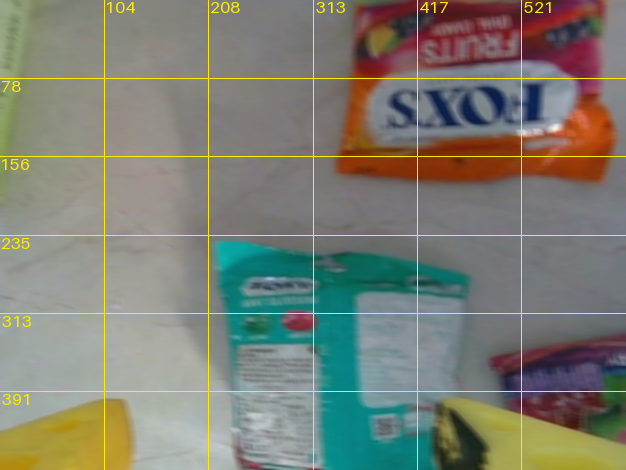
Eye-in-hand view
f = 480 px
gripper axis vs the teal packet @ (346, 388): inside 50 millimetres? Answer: No
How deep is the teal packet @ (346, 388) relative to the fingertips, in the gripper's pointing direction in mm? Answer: 109 millimetres
